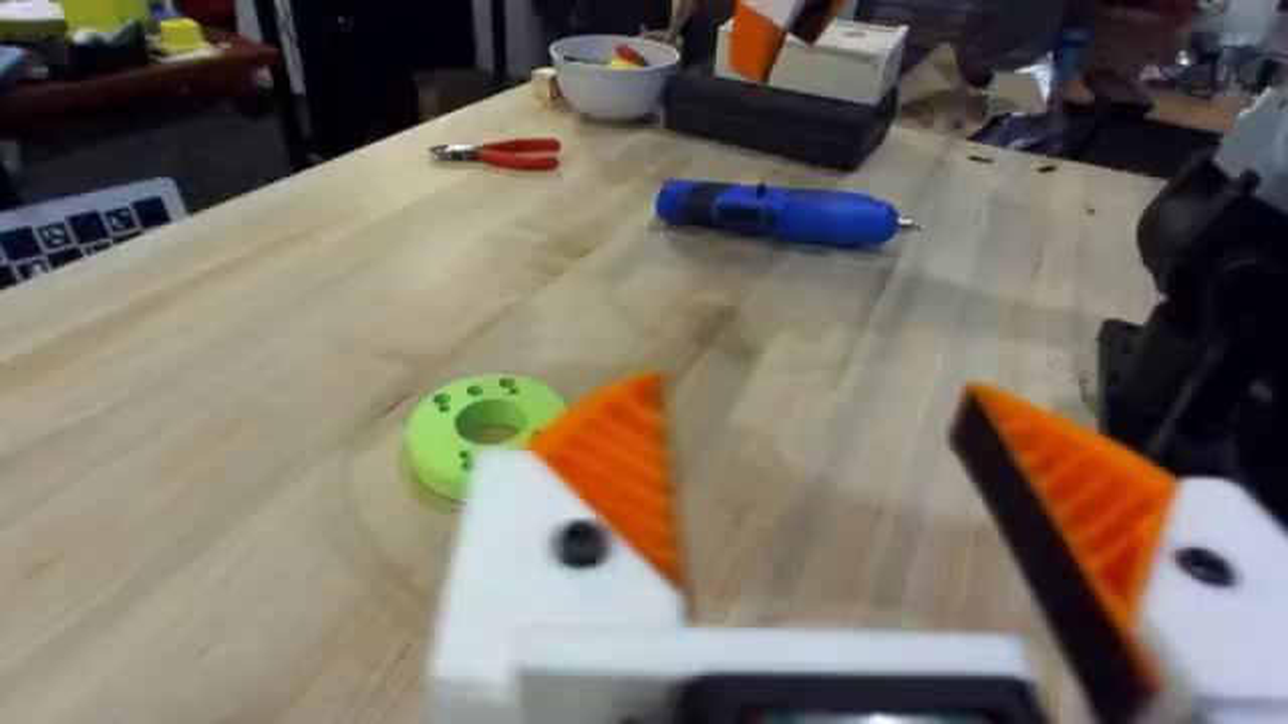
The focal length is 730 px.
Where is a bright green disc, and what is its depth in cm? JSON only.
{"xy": [486, 427], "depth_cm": 41.7}
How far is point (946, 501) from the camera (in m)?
0.397
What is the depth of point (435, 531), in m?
0.361
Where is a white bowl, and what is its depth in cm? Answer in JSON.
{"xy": [614, 71], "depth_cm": 79.8}
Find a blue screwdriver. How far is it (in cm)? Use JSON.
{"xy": [775, 210], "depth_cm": 61.5}
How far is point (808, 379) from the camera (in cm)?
47.9
